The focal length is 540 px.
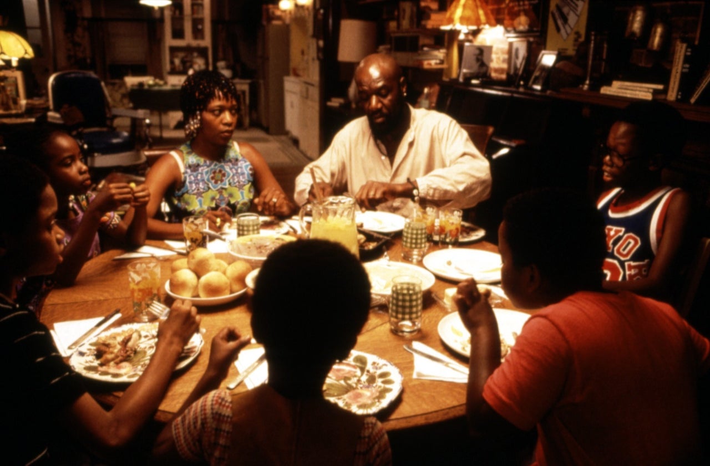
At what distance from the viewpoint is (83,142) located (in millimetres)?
6207

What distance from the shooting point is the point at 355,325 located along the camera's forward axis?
89 cm

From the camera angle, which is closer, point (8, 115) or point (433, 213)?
point (433, 213)

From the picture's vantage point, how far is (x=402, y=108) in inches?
114

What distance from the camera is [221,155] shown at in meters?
2.64

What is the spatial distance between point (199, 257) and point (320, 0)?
6881mm

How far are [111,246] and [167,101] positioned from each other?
769cm

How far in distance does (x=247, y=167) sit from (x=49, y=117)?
4.89 meters

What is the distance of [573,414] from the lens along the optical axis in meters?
1.01

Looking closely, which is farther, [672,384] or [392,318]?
[392,318]

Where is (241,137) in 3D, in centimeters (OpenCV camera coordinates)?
(-223, -187, 1055)

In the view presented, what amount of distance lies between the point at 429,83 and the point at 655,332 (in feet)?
16.7

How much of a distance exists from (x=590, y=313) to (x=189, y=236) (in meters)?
1.43

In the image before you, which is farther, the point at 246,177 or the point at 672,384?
the point at 246,177

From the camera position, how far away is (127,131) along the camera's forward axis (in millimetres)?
10680

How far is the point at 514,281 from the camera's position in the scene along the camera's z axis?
1.17m

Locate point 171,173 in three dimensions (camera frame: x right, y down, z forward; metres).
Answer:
(-0.84, -0.27, 2.47)

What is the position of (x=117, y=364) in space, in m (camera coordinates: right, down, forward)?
(-0.56, 0.31, 1.27)

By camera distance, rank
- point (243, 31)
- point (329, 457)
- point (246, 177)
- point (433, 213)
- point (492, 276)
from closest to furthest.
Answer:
point (329, 457), point (492, 276), point (433, 213), point (246, 177), point (243, 31)

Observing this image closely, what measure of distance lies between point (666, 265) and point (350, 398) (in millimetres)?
1258

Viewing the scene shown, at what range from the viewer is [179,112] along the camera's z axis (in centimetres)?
1139

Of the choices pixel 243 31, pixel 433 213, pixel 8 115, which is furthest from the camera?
pixel 243 31

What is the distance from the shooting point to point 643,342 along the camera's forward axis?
1017mm
